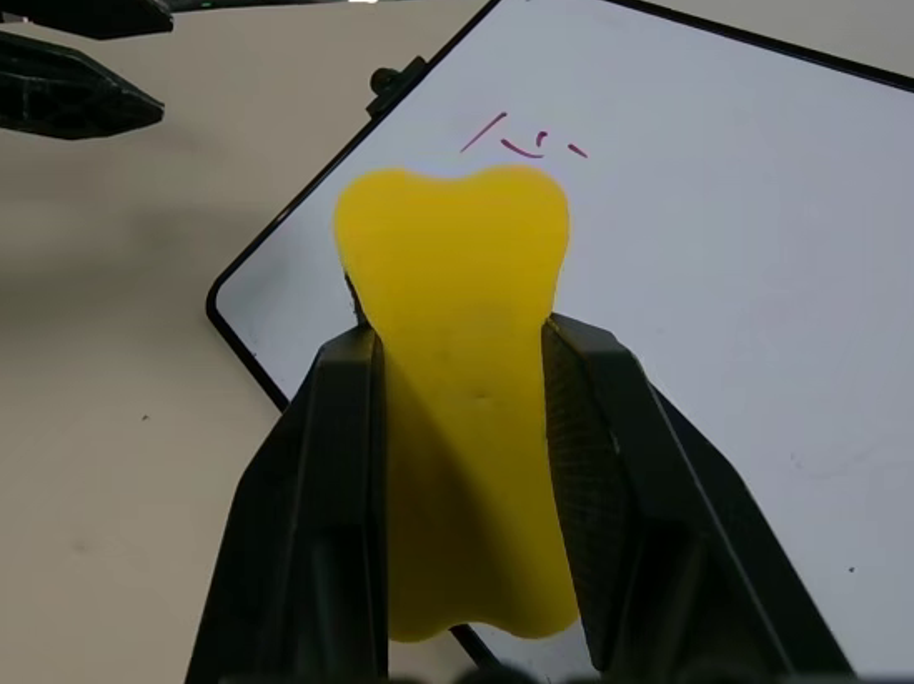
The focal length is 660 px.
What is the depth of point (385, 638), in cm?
6.9
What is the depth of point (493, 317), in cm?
9.5
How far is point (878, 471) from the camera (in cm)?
14.2
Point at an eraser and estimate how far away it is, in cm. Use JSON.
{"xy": [455, 386], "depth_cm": 9.3}
